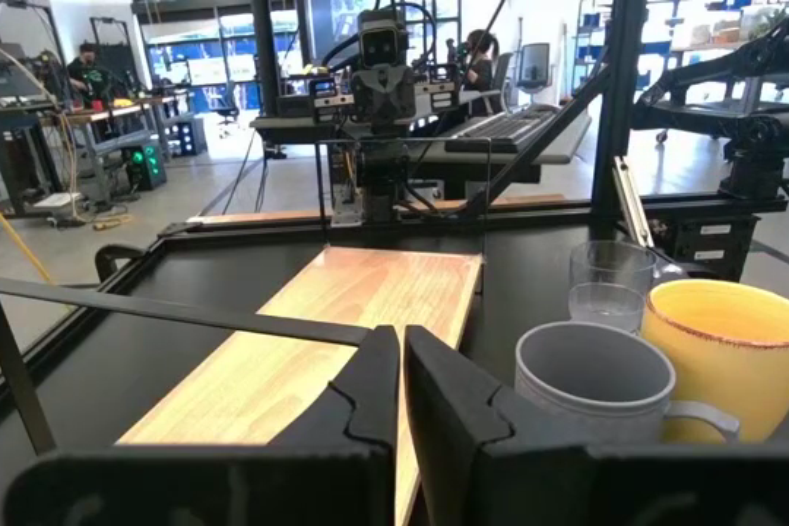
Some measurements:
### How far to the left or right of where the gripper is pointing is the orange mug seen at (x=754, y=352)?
8.2 in to the right

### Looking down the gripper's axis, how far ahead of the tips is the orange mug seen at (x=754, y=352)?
~5.1 in

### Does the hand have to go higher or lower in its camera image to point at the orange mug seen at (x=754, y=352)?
Down

